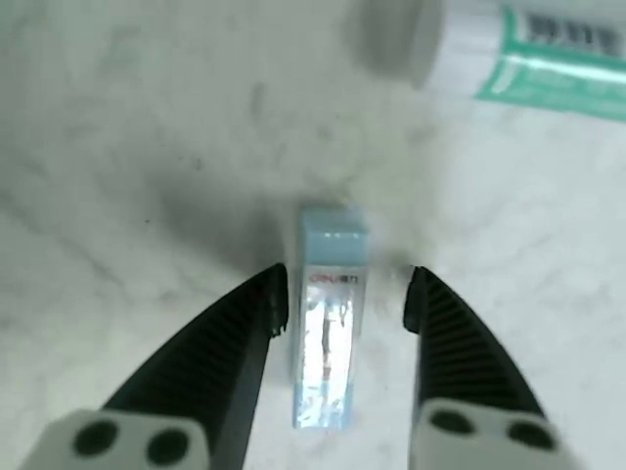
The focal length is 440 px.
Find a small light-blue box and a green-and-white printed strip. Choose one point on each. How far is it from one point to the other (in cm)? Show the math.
Small light-blue box: pixel (328, 314), depth ≈ 12.3 cm
Green-and-white printed strip: pixel (562, 48), depth ≈ 10.4 cm
Difference in the image plane ≈ 8.6 cm
Depth difference = 12.3 − 10.4 = 1.9 cm
Distance = √(difference in the image plane² + depth difference²) = √(8.6² + 1.9²) = 8.8 cm
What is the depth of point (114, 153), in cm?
11.2
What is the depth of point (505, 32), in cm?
10.1
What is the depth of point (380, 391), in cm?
14.7
